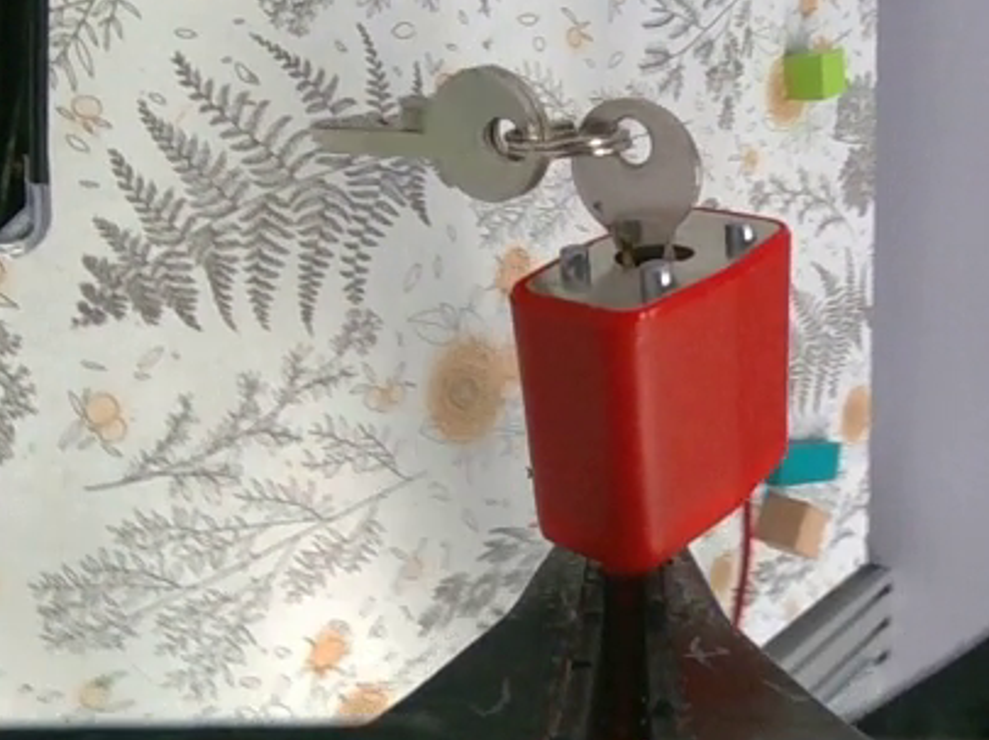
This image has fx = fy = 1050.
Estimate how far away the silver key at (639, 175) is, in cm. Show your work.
Actual size: about 1.2 cm
Endpoints: (575, 175), (699, 175)
Apparent size = 699 - 575 = 124 px
Distance from the camera = focal length * actual size / apparent size = 1050 * 1.2 / 124 = 10.2 cm
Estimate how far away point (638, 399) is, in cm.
10.0
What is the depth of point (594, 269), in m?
0.102
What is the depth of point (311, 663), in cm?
40.4
